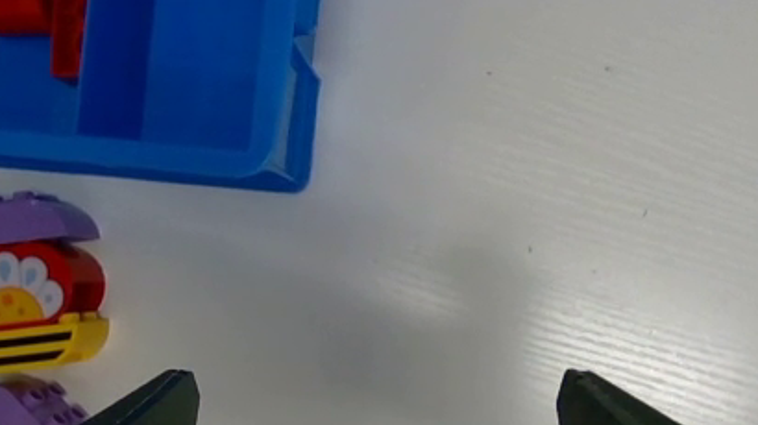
[request] So in this frame, is the gripper off to the right or the left of the yellow lego at (x=73, y=339)?
[reply] right
[request] vertically in the picture, does the purple rounded plastic brick at (x=28, y=217) go down or up to reach the yellow lego at (x=73, y=339)?
[reply] down
[request] If the gripper's fingertips can go 0.5 meters, is the bright blue plastic tray at (x=196, y=89) close enough to reach in a straight line?
[reply] yes
[request] To sit in the horizontal centre of the image, should the purple rounded plastic brick at (x=28, y=217) move right or left?
[reply] right
